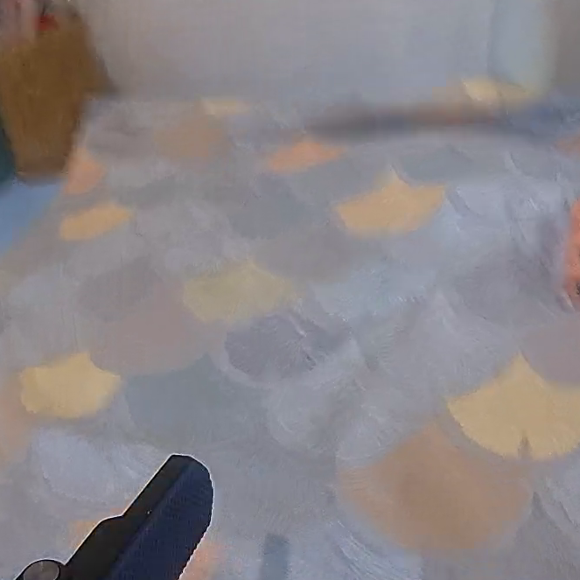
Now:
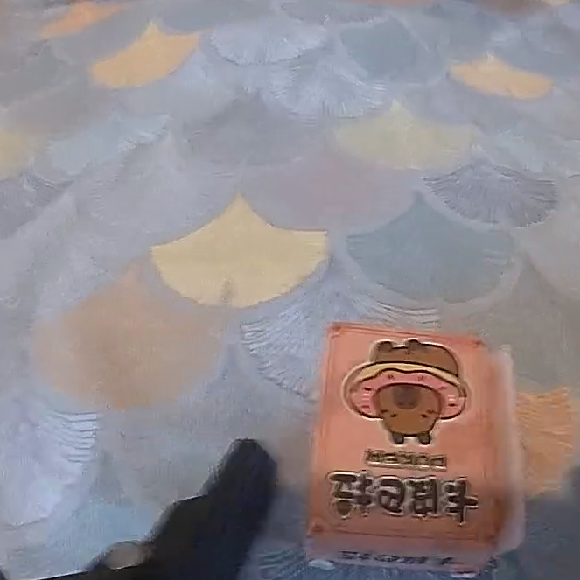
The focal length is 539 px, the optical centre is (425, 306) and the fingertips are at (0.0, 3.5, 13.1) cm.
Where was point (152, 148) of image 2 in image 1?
[426, 303]
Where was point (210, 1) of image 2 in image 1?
[442, 152]
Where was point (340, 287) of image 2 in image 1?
out of view
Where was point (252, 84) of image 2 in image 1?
[505, 242]
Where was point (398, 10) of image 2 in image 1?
out of view
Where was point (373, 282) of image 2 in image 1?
out of view
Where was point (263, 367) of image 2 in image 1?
[567, 514]
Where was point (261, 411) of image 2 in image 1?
[572, 553]
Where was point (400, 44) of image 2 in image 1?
out of view
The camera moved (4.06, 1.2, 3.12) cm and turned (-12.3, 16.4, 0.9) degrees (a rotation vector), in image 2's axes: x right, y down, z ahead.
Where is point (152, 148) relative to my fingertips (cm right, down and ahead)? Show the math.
Match in image 1: (426, 303)
Lens distortion: too large to triangulate
Depth by eye ≈ 18.1 cm
Right of the camera ≈ -10.5 cm
Down from the camera ≈ -6.1 cm
From the fingertips = (right, down, depth) - fingertips = (-10.5, -6.1, 18.1) - (0.0, 3.5, 13.1) = (-10.5, -9.6, 5.0) cm
Is that point where the fingertips would close? no
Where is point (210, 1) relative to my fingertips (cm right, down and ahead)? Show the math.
Match in image 1: (442, 152)
Lens distortion: too large to triangulate
Depth by eye ≈ 24.0 cm
Right of the camera ≈ -11.6 cm
Down from the camera ≈ -16.5 cm
From the fingertips = (right, down, depth) - fingertips = (-11.6, -16.5, 24.0) - (0.0, 3.5, 13.1) = (-11.6, -20.0, 10.9) cm
Is that point where the fingertips would close? no
